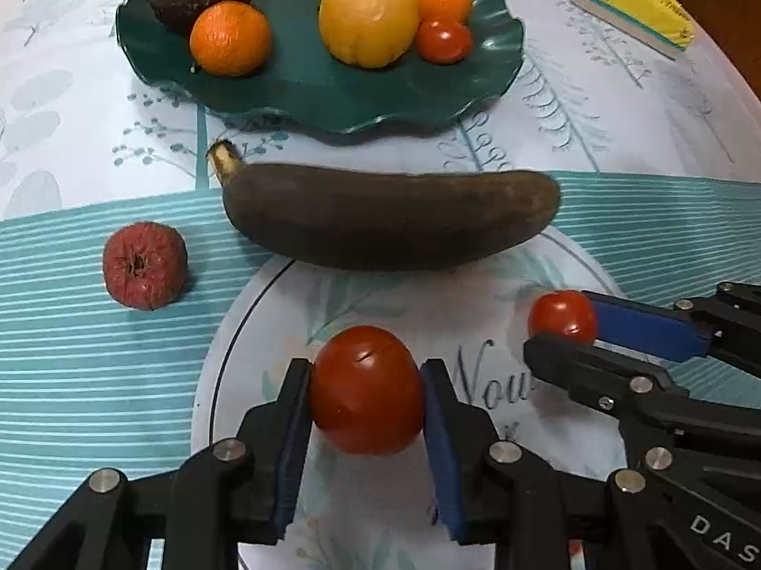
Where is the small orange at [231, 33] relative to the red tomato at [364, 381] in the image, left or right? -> left
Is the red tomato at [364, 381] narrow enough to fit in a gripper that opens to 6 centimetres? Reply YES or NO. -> YES
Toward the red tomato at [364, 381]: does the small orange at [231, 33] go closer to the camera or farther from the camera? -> closer
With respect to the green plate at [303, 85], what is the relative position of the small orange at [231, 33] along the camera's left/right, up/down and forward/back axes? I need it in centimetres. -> 3.0 to the left, 1.6 up, 3.1 back
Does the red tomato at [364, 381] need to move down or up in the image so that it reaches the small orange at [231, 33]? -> up
